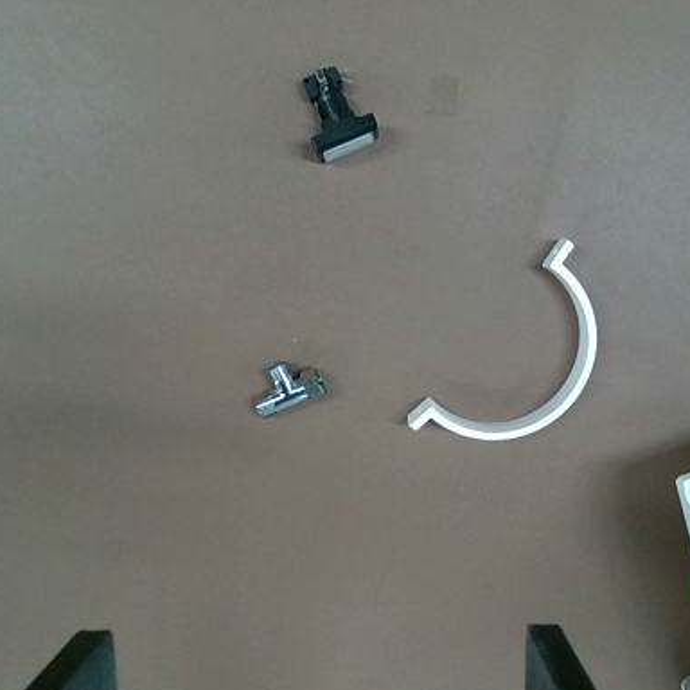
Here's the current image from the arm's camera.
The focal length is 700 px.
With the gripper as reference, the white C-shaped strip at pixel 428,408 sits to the right.
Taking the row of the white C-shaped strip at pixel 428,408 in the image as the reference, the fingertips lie below it.
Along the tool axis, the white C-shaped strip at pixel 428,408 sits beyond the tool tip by 16.2 inches.
